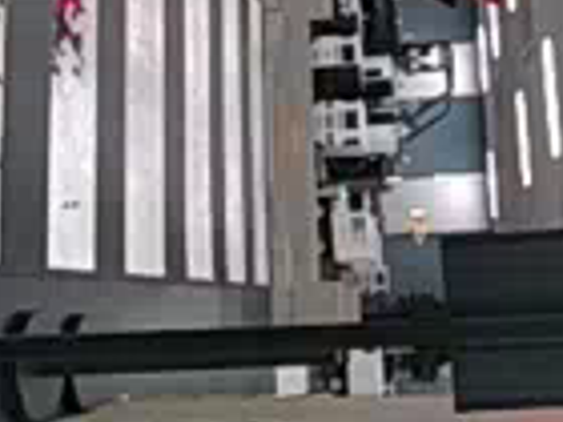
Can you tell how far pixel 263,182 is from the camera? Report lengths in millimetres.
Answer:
It's roughly 6809 mm from the lens.
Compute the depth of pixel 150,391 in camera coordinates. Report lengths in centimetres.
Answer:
Approximately 364.5 cm.
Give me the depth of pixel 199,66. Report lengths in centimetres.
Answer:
Pixel 199,66 sits about 477.2 cm away.
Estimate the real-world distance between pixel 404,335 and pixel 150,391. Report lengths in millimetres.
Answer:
Approximately 2203 mm.
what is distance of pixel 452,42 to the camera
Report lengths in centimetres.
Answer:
Depth: 819.5 cm.
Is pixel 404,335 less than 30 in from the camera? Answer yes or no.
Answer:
no
